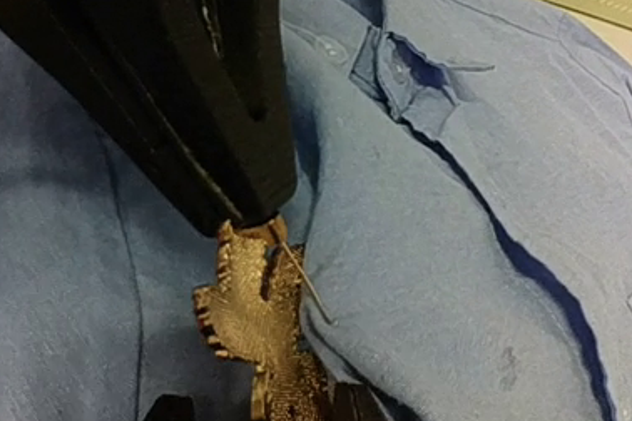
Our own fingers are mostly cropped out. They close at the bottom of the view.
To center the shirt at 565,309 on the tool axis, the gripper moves 3.9 inches right and 1.4 inches down.
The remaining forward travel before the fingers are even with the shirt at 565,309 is 2.2 inches.
